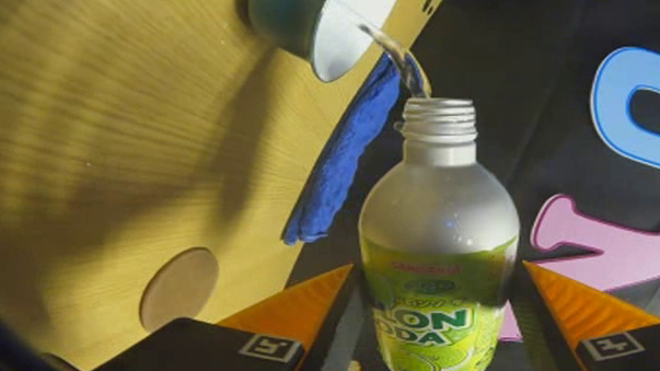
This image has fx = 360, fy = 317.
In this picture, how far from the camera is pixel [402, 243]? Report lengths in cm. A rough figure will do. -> 11
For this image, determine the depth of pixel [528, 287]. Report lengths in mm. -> 111
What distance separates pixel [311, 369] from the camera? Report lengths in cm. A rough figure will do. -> 8
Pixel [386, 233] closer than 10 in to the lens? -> yes
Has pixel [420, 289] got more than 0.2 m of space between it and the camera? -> no
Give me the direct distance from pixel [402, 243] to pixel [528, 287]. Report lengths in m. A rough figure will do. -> 0.05
